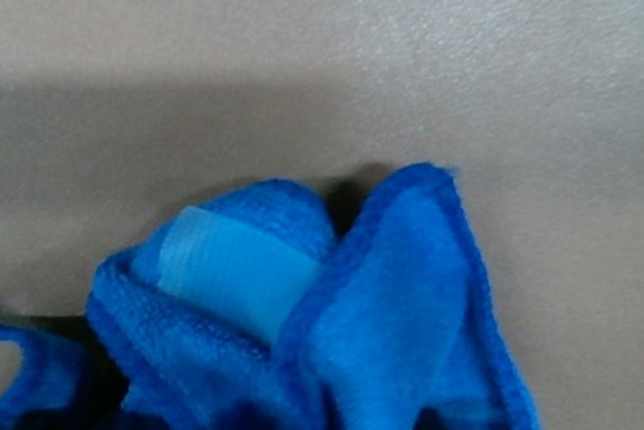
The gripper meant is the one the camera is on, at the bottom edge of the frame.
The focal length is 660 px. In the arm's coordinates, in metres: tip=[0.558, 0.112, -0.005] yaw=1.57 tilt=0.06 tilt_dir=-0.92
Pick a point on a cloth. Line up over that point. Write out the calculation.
Cloth: at (283, 351)
Going straight down, the gripper lands at: (231, 427)
Error right in the picture ≈ 0.014 m
Error up in the picture ≈ 0.039 m
Picture right, in the arm's axes = (cos(yaw), sin(yaw)) = (cos(1.57), sin(1.57)) = (0.001, 1.000)
Picture up, in the arm's axes = (-sin(yaw), cos(yaw)) = (-1.000, 0.001)
Move = error right * picture right + error up * picture up = 0.014 * (0.001, 1.000) + 0.039 * (-1.000, 0.001) = (-0.039, 0.014) m
Goal = tip + move = (0.558, 0.112) + (-0.039, 0.014) = (0.519, 0.126) m
Length of the move = sqrt((-0.039)^2 + 0.014^2) = 0.041 m
Lined up already (within 0.02 m)? 0.041 >= 0.02, so no
